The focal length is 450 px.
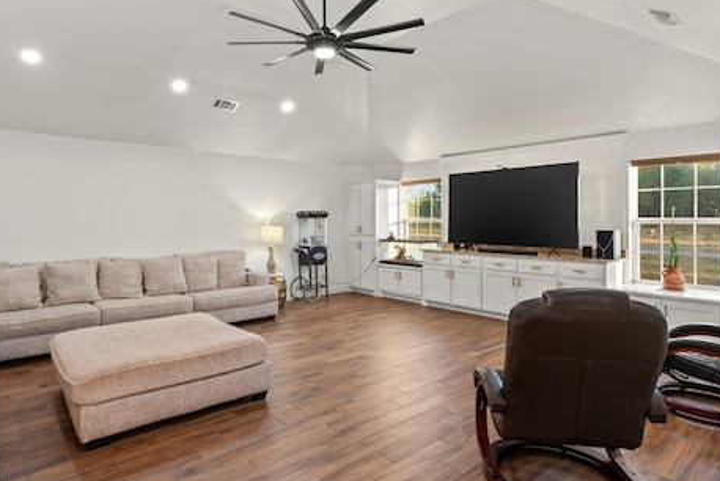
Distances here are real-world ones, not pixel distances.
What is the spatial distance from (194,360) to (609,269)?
4601 mm

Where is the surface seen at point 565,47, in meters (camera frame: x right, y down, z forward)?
(2.00, -1.89, 4.39)

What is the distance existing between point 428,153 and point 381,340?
11.4 feet

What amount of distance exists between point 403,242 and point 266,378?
4.76 metres

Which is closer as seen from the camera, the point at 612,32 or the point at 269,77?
the point at 612,32

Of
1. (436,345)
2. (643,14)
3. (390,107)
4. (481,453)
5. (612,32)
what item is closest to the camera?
(481,453)

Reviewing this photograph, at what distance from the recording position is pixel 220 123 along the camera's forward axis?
19.2 ft

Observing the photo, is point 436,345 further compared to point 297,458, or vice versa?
point 436,345

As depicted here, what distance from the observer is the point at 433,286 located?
7017 mm

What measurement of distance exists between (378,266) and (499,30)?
4.42 meters

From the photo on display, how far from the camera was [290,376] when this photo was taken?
4.02 m

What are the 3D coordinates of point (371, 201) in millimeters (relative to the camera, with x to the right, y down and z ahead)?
(188, -686, 7798)

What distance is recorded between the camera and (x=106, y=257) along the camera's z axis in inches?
223

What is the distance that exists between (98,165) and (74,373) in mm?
3702

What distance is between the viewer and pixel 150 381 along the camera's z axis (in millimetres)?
2930

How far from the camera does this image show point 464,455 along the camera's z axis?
2.75m

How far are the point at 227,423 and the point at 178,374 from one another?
0.48 m

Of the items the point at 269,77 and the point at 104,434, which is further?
the point at 269,77

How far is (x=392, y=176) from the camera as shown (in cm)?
823

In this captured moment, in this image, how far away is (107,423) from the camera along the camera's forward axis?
2.77 metres

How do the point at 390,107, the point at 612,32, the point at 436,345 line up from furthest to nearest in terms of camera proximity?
the point at 390,107
the point at 436,345
the point at 612,32

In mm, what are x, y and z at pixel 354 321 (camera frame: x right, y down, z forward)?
(-90, 1076, 6058)

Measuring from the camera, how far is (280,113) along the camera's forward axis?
605 centimetres
